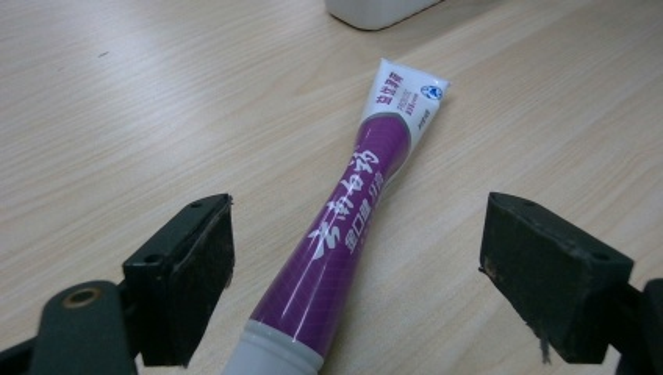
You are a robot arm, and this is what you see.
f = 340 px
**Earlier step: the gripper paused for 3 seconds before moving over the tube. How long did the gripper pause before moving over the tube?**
3 seconds

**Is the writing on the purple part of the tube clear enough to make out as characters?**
Yes, the white characters on the purple part are clear enough to make out.

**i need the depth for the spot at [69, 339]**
roughly 5.0 cm

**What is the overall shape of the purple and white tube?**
Long and narrow, with a flat end

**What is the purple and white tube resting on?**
The tube is resting on a light wood-grain surface.

